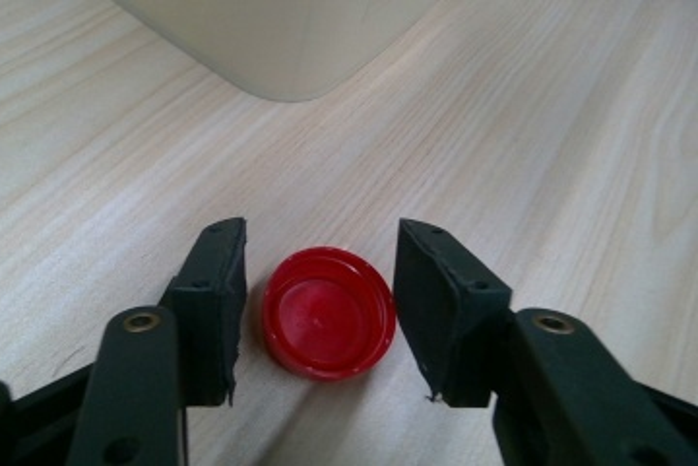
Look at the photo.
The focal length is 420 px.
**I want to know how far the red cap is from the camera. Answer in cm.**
~11 cm

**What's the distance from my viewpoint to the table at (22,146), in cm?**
~13 cm

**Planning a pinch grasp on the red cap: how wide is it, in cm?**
~3 cm

